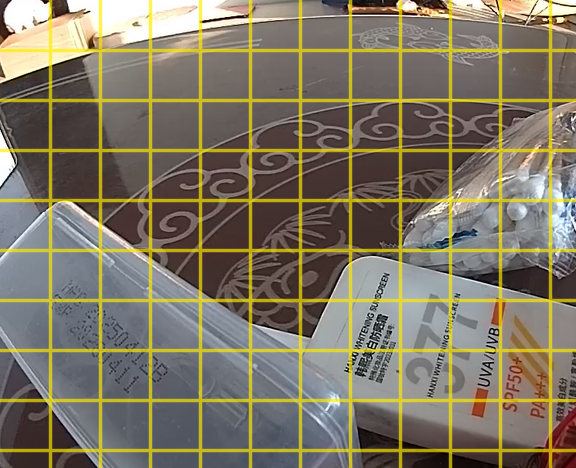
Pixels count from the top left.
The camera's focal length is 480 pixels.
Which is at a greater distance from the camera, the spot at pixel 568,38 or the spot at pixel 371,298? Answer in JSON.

{"result": "spot at pixel 568,38"}

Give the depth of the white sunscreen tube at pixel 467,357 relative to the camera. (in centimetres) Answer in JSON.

{"result_cm": 10.9}

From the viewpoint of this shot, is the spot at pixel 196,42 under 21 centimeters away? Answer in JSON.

{"result": false}

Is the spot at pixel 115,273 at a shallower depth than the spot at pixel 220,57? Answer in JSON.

{"result": true}

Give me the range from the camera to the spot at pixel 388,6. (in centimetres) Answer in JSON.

{"result_cm": 199.7}

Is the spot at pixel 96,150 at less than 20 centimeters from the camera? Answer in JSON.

{"result": false}

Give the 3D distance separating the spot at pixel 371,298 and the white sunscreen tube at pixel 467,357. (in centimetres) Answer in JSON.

{"result_cm": 3.0}

